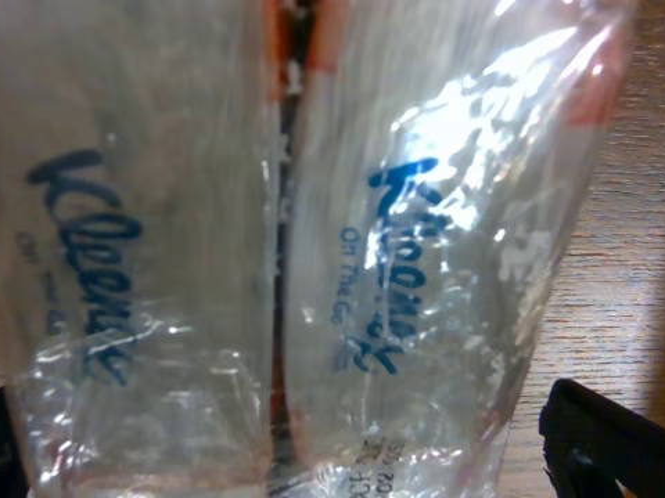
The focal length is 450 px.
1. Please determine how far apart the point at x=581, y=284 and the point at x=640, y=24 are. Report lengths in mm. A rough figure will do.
64
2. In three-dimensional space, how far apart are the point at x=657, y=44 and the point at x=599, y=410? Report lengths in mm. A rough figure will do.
81
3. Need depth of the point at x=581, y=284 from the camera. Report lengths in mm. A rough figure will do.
125
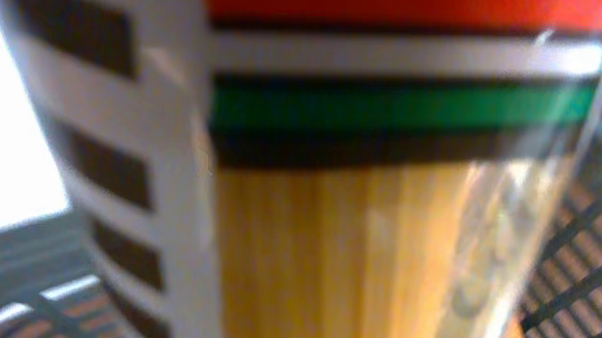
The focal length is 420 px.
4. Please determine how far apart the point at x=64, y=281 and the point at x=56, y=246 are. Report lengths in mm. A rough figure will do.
30
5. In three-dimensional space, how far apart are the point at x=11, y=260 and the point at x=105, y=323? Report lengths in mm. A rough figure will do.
94
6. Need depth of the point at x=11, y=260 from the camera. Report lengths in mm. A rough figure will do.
210
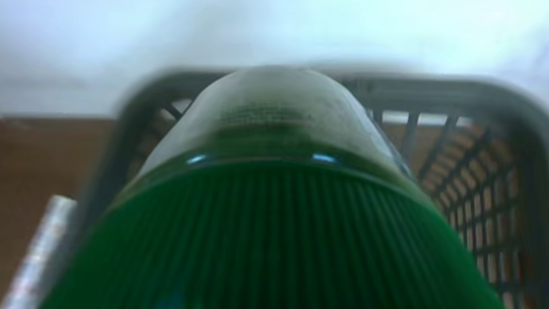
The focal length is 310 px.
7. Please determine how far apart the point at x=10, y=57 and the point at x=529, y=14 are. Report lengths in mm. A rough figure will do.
873
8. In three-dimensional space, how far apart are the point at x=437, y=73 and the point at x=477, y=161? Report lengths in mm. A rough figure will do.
186
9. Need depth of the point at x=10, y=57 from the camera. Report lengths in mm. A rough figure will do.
611
